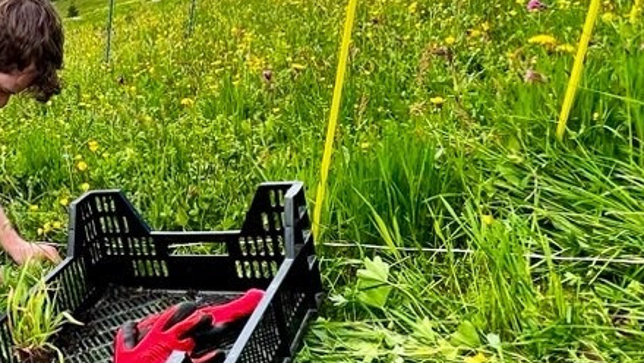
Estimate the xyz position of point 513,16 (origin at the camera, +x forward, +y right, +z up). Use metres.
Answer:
(5.90, 1.29, 1.14)

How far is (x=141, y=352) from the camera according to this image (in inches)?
106

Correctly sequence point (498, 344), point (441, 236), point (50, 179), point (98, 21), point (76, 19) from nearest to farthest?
point (498, 344)
point (441, 236)
point (50, 179)
point (98, 21)
point (76, 19)

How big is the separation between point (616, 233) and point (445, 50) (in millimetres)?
1898

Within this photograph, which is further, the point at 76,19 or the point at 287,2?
the point at 76,19

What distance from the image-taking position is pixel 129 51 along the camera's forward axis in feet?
30.1

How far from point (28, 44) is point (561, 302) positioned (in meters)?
2.22

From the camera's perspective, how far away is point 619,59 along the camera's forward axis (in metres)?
3.49

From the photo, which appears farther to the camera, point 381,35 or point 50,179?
point 381,35

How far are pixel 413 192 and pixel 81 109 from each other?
11.4 ft

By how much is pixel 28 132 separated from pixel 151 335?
3.16 meters

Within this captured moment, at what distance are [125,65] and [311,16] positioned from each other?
6.46ft

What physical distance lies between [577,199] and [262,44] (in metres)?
4.45

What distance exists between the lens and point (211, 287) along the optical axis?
3521 millimetres

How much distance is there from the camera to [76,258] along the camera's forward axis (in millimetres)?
3347

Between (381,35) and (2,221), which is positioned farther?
(381,35)

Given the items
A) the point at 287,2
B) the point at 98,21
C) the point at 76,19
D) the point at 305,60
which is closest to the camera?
the point at 305,60

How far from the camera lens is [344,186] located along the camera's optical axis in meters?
3.58

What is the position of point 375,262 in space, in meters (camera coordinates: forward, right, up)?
(3.16, 0.19, -0.29)

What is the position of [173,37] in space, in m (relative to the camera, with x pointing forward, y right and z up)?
(9.57, -1.74, 1.68)

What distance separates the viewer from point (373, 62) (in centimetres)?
522

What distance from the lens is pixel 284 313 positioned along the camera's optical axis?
2899 millimetres

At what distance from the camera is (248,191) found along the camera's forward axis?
4066 mm
